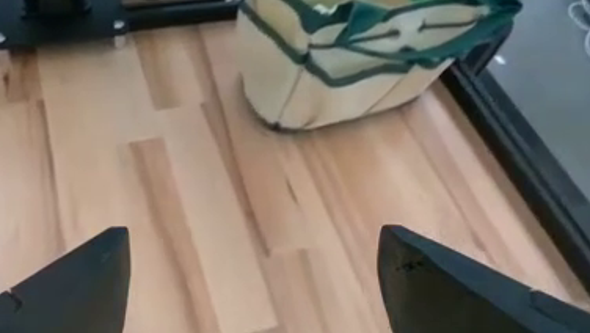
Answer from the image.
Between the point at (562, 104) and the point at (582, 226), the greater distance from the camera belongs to the point at (562, 104).
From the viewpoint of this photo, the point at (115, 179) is 390 mm away.
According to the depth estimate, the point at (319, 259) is 401 mm from the camera.
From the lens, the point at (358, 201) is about 440 mm away.
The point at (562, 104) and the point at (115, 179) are 1915 mm apart.
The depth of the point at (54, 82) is 426 mm.
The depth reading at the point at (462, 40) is 406 mm.
